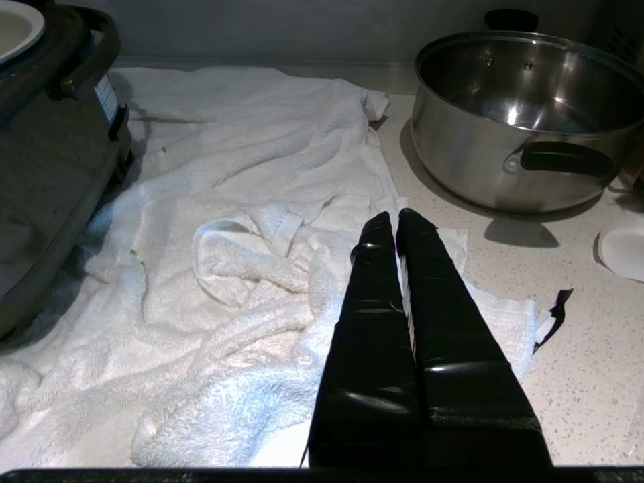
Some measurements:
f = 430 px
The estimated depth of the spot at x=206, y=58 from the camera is 68.9 cm.
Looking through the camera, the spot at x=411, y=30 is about 62.7 cm away.
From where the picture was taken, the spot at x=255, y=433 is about 25.1 cm away.
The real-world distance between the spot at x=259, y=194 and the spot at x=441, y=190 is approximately 20.7 cm.
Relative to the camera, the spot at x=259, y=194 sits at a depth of 48.6 cm.
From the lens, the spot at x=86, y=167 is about 41.9 cm away.
